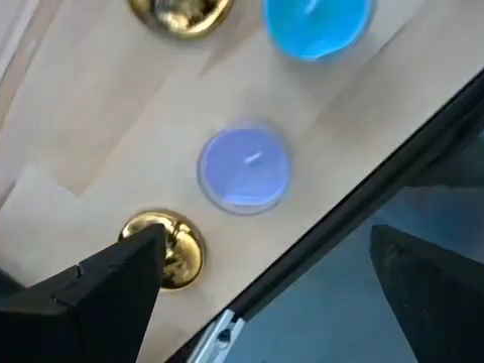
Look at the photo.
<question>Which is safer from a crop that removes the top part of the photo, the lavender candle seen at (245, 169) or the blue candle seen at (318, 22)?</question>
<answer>the lavender candle</answer>
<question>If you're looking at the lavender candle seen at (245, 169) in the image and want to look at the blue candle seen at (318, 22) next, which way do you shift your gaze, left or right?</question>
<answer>right</answer>
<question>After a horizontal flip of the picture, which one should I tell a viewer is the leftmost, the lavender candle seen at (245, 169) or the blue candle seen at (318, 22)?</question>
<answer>the blue candle</answer>
